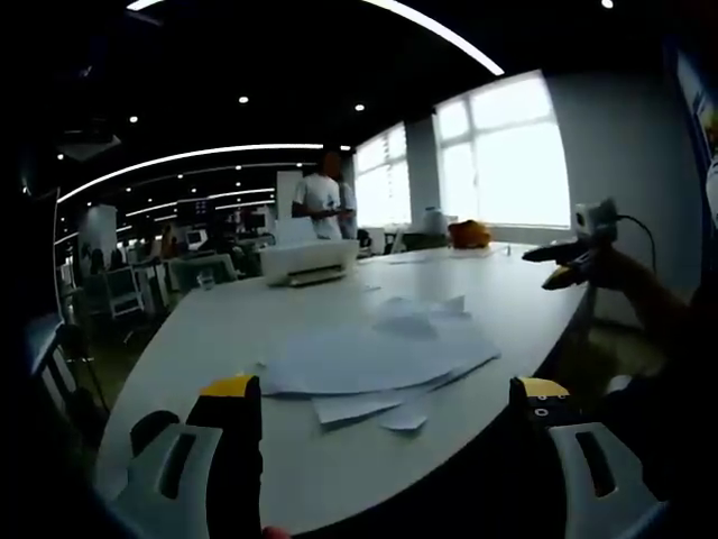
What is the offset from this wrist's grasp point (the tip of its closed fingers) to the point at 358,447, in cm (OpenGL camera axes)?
(-2.1, -12.8, -6.5)

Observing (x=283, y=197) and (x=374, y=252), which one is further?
(x=283, y=197)

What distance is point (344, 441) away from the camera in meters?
0.20

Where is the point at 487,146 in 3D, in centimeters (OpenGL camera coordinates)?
(123.0, 143.5, -227.8)

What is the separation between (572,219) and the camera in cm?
164.4

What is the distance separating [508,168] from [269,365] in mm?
2697

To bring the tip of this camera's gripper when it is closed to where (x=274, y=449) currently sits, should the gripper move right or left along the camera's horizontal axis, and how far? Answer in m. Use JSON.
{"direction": "left", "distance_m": 0.109}

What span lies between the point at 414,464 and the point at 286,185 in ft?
19.93

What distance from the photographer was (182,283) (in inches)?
36.05

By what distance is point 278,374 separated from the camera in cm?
31.1

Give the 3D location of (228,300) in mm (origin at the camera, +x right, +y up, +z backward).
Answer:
(-544, -106, -710)

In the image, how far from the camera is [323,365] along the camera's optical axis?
342mm

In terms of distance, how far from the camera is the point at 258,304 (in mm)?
656

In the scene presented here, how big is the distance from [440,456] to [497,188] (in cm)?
271.3

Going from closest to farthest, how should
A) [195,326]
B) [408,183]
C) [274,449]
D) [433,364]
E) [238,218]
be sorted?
[274,449] < [433,364] < [195,326] < [408,183] < [238,218]

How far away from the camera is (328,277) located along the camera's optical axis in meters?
0.94

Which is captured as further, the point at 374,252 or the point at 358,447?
the point at 374,252

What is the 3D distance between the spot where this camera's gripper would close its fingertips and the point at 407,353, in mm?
266

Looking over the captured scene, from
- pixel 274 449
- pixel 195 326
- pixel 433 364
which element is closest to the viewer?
pixel 274 449

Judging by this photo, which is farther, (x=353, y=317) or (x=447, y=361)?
(x=353, y=317)

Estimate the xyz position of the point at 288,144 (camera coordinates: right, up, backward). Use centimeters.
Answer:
(-164.7, 224.3, -355.5)

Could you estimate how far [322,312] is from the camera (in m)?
0.58

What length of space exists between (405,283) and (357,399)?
58.9cm

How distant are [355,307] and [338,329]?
142mm

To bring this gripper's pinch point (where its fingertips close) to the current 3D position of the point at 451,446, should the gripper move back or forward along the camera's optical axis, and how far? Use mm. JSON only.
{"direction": "forward", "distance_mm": 55}

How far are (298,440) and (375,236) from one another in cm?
393.7

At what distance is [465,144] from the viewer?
2.52 m
